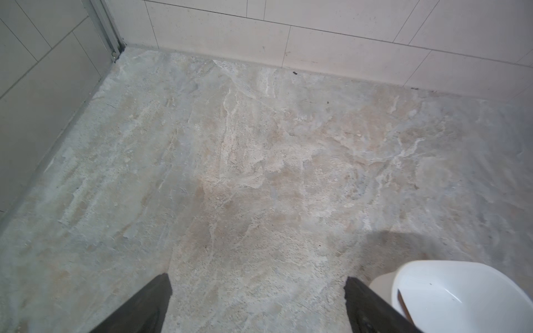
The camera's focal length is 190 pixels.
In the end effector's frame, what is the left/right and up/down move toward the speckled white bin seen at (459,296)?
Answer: 25.8 cm right, then 16.2 cm down
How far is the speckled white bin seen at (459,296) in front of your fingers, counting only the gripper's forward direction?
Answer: 8.4 cm
